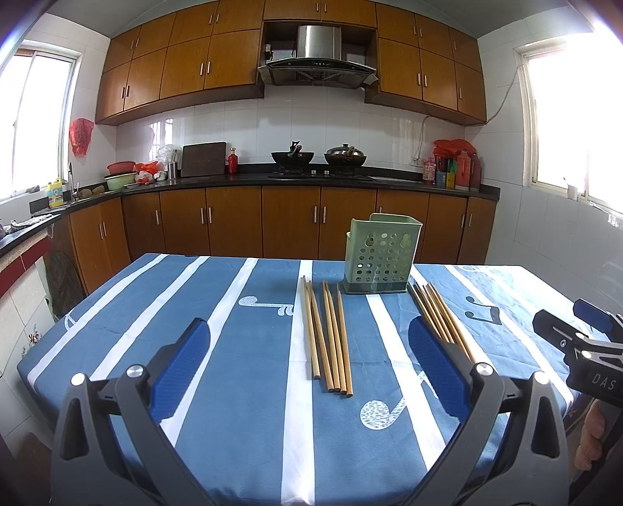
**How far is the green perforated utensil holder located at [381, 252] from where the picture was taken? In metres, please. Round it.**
0.41 m

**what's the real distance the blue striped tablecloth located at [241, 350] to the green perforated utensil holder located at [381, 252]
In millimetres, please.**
276 mm

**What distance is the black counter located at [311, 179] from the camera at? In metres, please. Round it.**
1.43 m

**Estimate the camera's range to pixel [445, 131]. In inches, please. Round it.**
72 in

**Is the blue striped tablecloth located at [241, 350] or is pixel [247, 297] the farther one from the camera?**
Pixel [247, 297]

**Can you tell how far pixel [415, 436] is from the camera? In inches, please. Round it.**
7 in

